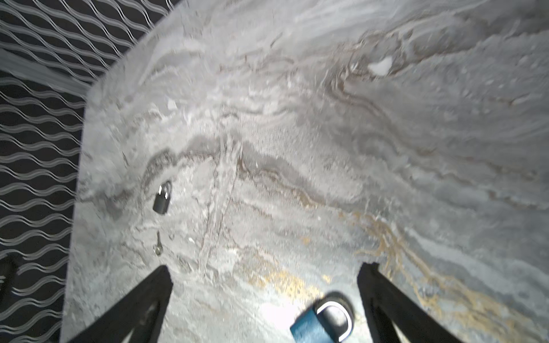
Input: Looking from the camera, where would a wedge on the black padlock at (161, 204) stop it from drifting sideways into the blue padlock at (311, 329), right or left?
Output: Right
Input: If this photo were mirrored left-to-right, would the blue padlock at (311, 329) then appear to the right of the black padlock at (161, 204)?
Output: No
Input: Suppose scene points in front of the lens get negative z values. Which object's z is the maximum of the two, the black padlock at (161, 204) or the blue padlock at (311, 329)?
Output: The blue padlock
